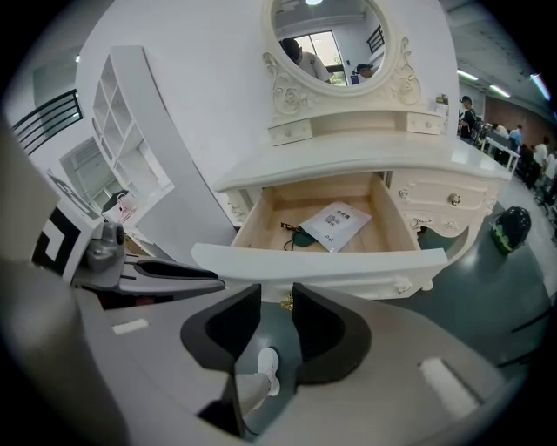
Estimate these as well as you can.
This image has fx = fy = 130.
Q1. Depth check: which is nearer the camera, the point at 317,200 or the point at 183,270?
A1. the point at 183,270

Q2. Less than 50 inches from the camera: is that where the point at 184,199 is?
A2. yep

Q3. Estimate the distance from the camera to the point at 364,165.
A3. 8.7 inches

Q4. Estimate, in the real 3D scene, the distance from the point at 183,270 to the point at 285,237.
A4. 9.0 inches

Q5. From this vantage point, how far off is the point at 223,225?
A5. 44.4 inches

